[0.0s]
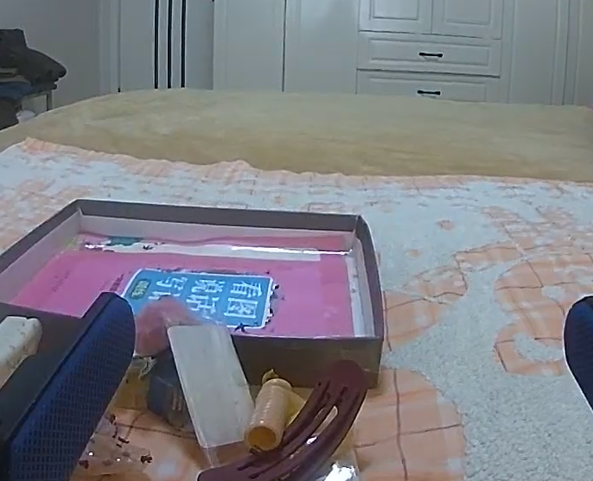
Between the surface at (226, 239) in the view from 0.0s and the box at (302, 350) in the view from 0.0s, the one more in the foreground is the box at (302, 350) in the view from 0.0s.
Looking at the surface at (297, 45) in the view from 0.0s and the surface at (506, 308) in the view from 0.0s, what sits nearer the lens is the surface at (506, 308) in the view from 0.0s.
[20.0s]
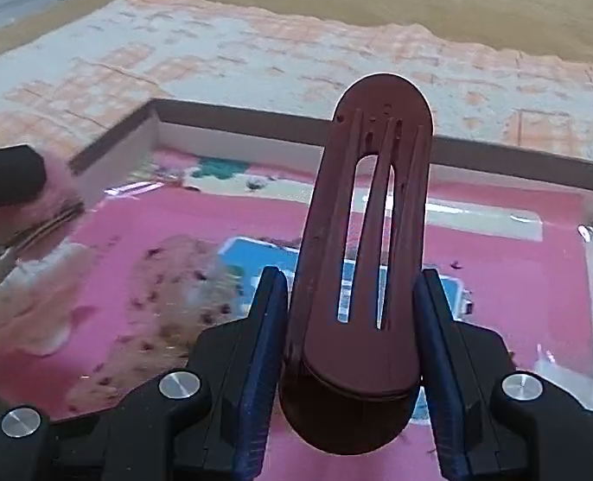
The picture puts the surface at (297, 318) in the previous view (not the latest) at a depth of 16.4 in.
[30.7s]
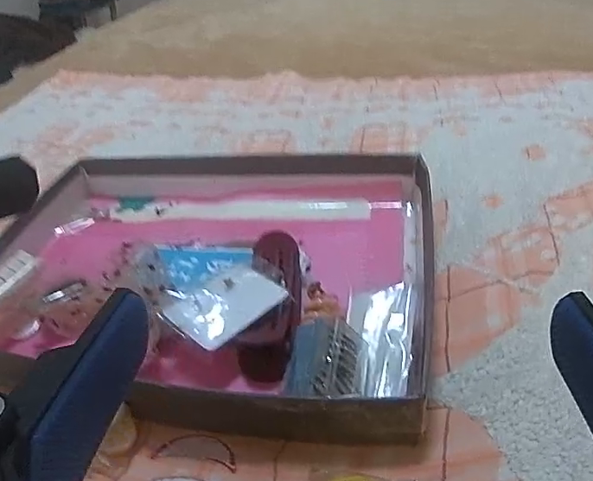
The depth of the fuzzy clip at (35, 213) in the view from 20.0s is 6.6 in.
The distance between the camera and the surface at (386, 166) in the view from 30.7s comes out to 15.8 in.
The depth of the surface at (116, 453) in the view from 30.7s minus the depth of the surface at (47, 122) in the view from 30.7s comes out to -16.3 in.
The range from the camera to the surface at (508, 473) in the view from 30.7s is 8.2 in.
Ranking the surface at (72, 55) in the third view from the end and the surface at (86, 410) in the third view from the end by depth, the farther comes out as the surface at (72, 55) in the third view from the end.
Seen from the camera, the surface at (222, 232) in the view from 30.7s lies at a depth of 15.8 in.
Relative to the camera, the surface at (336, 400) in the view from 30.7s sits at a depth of 8.7 in.
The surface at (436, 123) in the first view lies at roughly 51.3 in from the camera.
